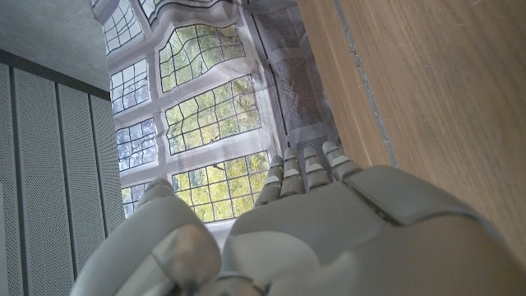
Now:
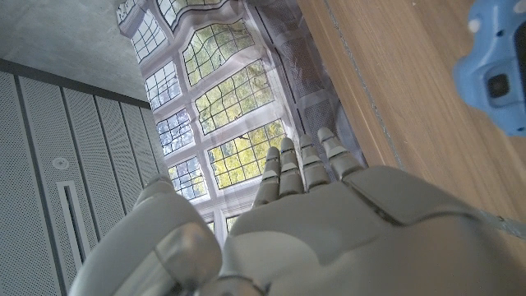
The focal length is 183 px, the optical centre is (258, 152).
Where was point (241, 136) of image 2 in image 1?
[215, 165]
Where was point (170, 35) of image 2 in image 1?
[147, 29]
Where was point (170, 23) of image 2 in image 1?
[148, 14]
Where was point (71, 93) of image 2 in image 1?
[24, 77]
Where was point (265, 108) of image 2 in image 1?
[248, 135]
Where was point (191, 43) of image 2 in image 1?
[169, 42]
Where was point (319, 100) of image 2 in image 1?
[315, 136]
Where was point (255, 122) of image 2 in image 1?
[234, 151]
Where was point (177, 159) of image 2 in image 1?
[134, 180]
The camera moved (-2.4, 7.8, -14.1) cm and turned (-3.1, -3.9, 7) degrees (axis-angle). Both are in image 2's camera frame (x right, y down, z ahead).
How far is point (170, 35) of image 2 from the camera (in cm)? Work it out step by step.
Match in image 1: (147, 29)
Lens distortion: small, but non-square pixels can throw off triangulation
Depth by eye ≈ 86.0 cm
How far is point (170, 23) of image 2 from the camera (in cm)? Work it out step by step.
Match in image 1: (148, 14)
Lens distortion: small, but non-square pixels can throw off triangulation
Depth by eye ≈ 83.2 cm
